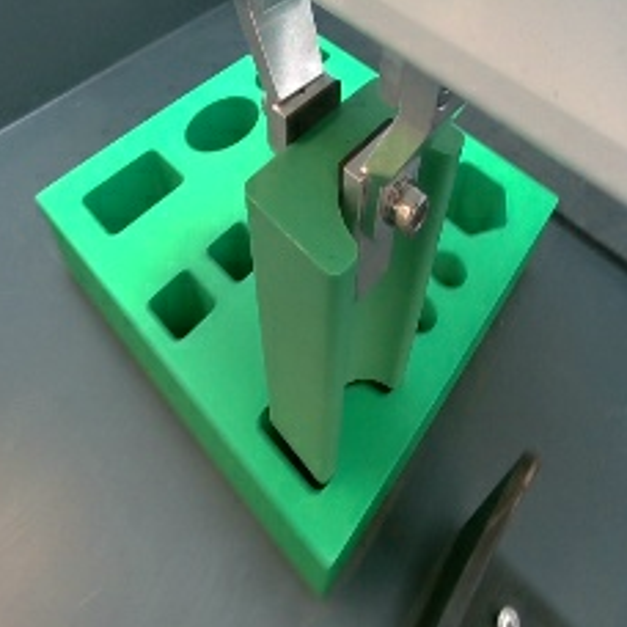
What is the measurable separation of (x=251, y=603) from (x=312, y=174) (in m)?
0.158

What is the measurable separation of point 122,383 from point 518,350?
249mm

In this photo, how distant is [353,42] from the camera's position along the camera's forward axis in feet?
1.338

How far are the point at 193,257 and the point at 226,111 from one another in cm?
11.5

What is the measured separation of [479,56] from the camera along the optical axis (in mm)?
70

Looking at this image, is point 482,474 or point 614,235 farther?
point 614,235

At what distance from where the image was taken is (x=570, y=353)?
280 millimetres

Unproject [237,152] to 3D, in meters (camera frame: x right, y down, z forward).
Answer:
(-0.048, -0.077, 0.277)

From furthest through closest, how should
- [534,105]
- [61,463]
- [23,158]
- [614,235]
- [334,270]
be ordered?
[23,158]
[614,235]
[61,463]
[334,270]
[534,105]

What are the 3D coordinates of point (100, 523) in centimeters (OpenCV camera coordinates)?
(-10.8, 8.0, 21.4)

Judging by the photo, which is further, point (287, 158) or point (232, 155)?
point (232, 155)

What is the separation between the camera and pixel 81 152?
34.4cm

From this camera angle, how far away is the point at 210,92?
12.03 inches

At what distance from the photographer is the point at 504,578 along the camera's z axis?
207mm

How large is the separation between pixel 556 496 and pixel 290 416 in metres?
0.165

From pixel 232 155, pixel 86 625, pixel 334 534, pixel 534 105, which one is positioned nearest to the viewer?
pixel 534 105

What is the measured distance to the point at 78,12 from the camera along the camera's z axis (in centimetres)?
36.3

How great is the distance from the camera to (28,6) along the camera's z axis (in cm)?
33.5

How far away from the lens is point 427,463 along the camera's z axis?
24.0cm

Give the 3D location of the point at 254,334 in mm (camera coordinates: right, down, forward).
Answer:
(-29, 8, 213)

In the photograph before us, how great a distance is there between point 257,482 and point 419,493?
9.8 centimetres

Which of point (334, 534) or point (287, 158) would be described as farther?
point (334, 534)
